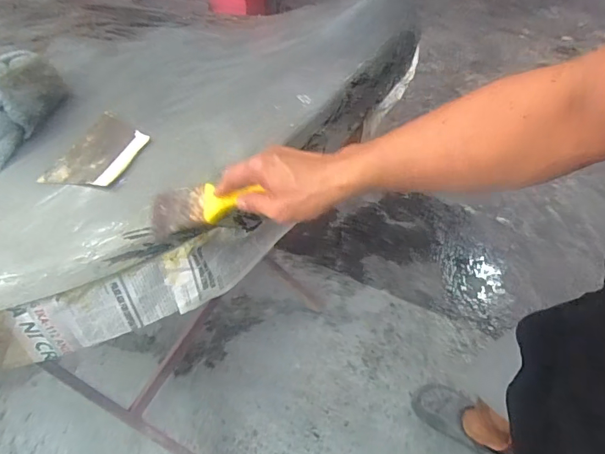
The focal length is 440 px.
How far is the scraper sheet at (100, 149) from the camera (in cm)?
59.0
